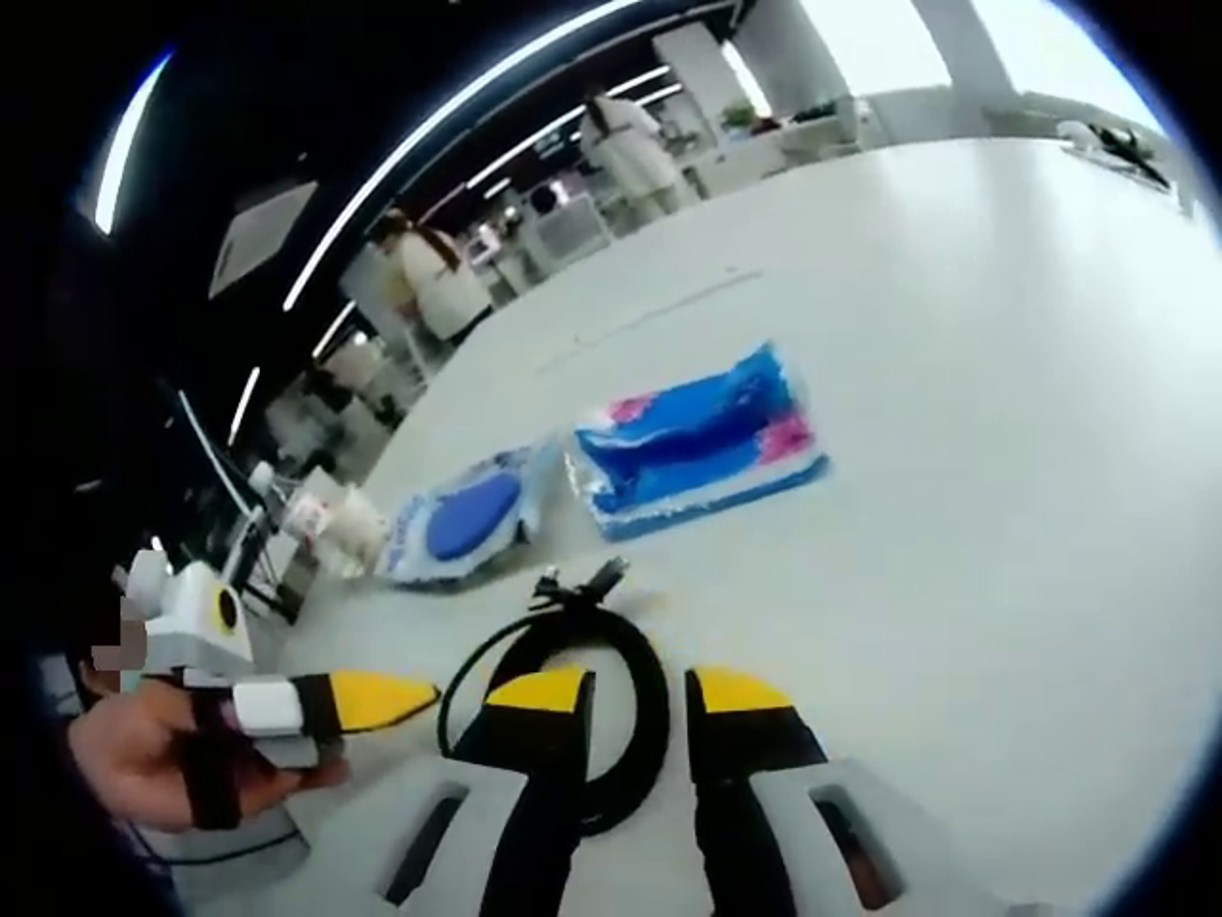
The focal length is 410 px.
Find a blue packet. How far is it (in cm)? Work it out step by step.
Position in the image: (697, 438)
Opposite edges: (579, 493), (807, 404)
Size in the image = √((807 - 579)² + (493 - 404)²) = 245 px
Real size ≈ 13.5 cm
Depth = focal length × real size / size in the image = 410 × 13.5 / 245 = 22.6 cm
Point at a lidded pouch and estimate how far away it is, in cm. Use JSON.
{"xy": [457, 522], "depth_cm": 30.5}
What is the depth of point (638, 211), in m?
2.235
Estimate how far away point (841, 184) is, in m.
0.446
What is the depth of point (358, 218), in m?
2.972
